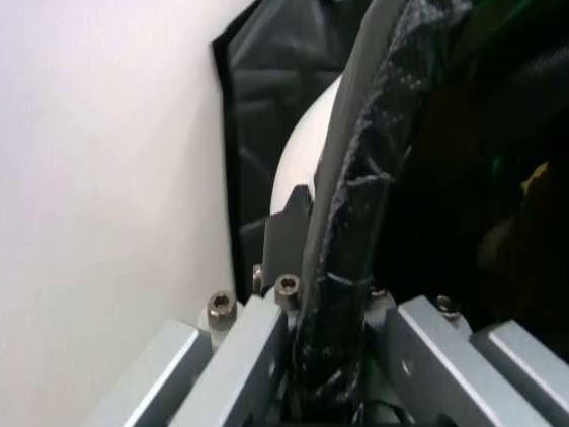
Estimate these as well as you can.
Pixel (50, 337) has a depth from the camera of 329 mm.
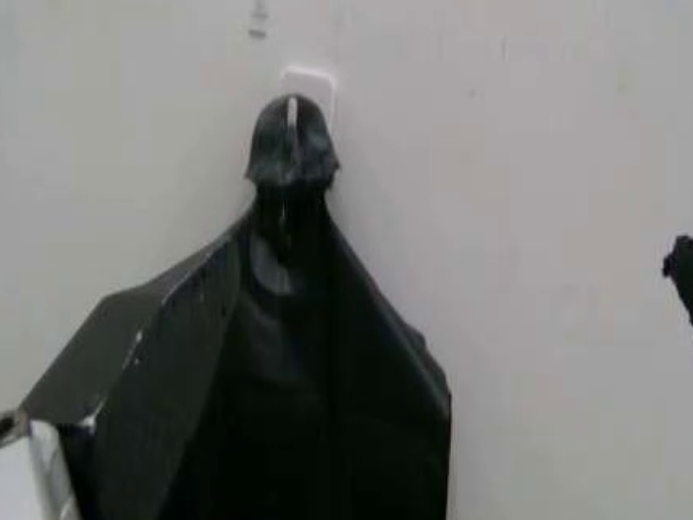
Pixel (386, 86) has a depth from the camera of 454 mm.
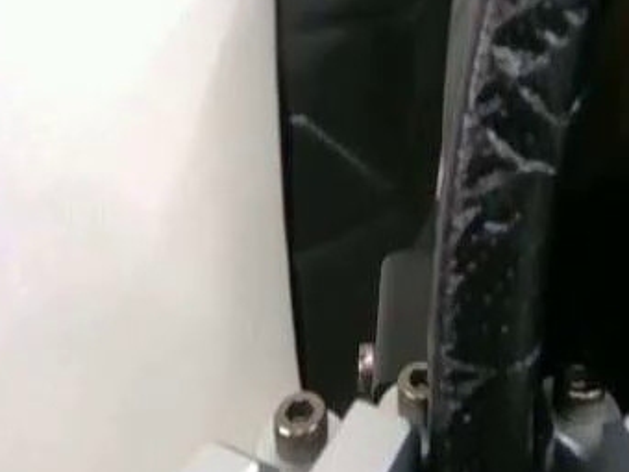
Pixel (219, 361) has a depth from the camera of 436 mm.
